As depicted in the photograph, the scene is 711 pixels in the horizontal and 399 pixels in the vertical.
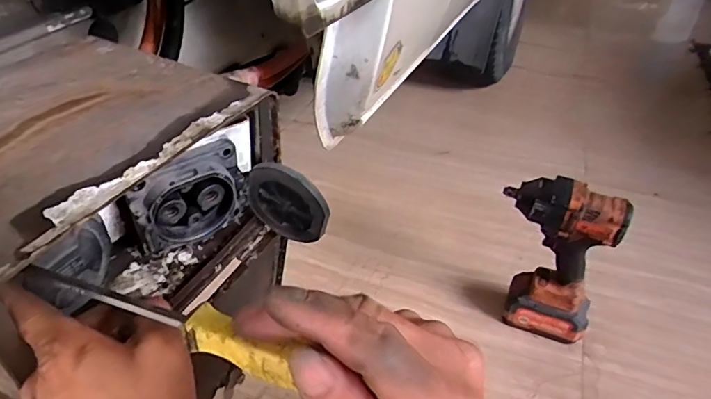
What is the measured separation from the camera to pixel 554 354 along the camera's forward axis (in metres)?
0.770

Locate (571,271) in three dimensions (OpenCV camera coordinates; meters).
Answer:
(0.322, 0.107, 0.733)

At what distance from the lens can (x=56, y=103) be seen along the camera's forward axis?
0.339m

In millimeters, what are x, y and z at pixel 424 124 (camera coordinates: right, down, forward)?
(165, -178, 1175)

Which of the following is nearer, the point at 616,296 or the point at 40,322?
the point at 40,322

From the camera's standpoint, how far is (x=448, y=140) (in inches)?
46.00

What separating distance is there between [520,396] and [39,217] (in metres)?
0.679

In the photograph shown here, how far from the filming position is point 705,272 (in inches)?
35.82

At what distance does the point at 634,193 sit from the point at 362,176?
0.578m

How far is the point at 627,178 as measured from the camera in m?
1.051

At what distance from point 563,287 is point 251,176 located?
0.552 m

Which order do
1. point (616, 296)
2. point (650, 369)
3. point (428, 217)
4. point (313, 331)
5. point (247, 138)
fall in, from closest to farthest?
point (313, 331) → point (247, 138) → point (650, 369) → point (616, 296) → point (428, 217)

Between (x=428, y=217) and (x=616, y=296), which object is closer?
(x=616, y=296)

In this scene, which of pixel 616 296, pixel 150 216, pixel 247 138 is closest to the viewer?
pixel 150 216

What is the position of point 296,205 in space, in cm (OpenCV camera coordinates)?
(-4.9, 0.5, 40.5)

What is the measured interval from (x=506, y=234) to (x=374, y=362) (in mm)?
852

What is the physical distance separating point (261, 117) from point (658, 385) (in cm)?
73.4

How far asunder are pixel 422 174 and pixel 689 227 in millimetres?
557

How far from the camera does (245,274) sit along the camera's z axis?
0.420 meters

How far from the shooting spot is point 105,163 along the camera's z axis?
29.3 cm

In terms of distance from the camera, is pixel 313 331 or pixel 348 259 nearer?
pixel 313 331

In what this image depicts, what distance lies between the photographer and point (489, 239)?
0.970 meters

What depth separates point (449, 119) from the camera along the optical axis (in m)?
1.200
